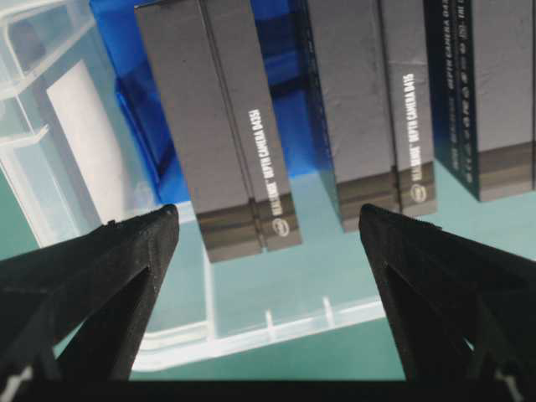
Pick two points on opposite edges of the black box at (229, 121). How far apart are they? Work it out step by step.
Real size ~ 5.2 cm
Edges: (172, 136), (272, 111)
Size in pixels = sqrt((272 - 172)**2 + (136 - 111)**2) = 103 px
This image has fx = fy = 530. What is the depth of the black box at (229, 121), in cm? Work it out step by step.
Depth = focal length * real size / size in pixels = 530 * 5.2 / 103 = 26.8 cm
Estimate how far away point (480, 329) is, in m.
0.089
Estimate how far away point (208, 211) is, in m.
0.289
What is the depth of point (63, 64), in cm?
25.5
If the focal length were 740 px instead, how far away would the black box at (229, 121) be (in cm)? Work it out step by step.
Depth = focal length * real size / size in pixels = 740 * 5.2 / 103 = 37.4 cm
